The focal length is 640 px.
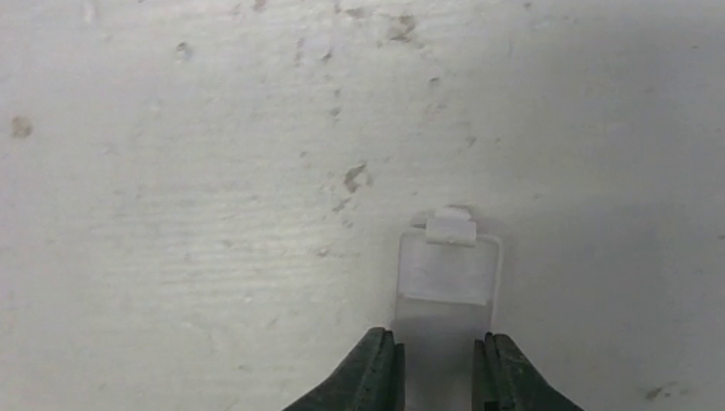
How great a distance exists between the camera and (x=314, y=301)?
0.157m

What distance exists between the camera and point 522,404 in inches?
3.58

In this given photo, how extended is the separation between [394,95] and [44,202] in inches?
3.44

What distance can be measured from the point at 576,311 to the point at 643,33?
0.208 ft

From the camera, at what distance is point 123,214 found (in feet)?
0.525

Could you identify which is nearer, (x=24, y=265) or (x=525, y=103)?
(x=525, y=103)

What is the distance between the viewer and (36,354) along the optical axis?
0.570 feet

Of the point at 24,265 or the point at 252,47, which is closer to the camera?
the point at 252,47

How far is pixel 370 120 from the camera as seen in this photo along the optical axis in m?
0.144

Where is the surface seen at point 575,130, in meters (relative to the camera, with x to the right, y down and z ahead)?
(0.046, -0.016, 0.136)

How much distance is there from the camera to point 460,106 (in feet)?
0.459

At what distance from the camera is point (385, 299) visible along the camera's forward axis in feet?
0.504

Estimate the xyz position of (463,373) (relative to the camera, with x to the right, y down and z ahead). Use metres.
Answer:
(0.024, 0.040, 0.149)

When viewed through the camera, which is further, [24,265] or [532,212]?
[24,265]

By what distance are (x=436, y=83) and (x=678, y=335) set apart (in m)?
0.082

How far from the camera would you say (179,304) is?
0.163 metres

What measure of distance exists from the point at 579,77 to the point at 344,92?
2.00 inches

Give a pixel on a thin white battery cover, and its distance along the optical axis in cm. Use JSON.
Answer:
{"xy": [451, 271], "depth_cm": 14.6}
